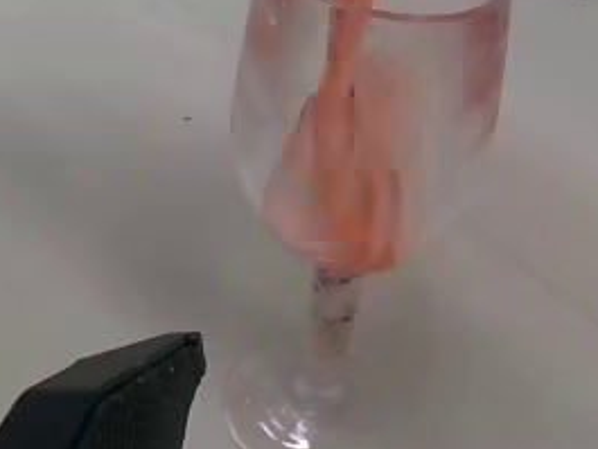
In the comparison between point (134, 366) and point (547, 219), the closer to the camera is point (134, 366).
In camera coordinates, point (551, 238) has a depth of 39.6 centimetres.
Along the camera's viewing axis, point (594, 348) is 34.8 centimetres out.
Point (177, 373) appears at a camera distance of 9.8 centimetres.
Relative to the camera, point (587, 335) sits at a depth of 35.3 centimetres.
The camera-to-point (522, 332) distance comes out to 35.0 centimetres.
